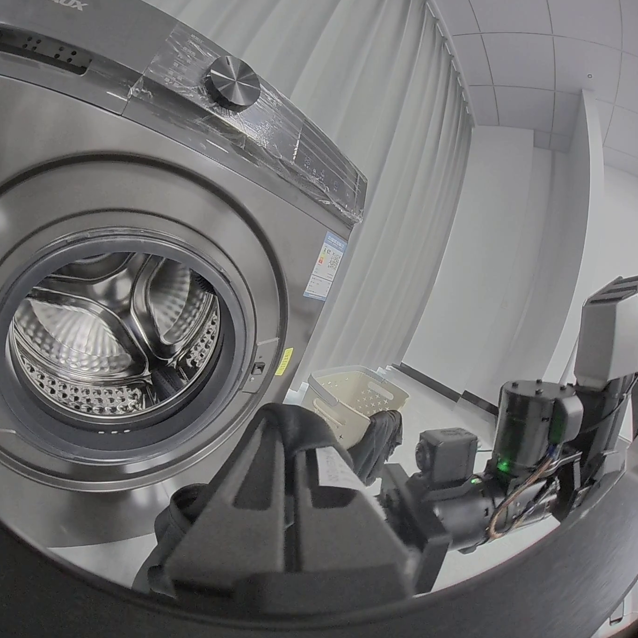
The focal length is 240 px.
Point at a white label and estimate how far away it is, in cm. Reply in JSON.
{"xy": [335, 247], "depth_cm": 41.4}
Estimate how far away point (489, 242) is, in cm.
189.3
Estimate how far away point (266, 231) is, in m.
0.31
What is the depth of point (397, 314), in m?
1.80
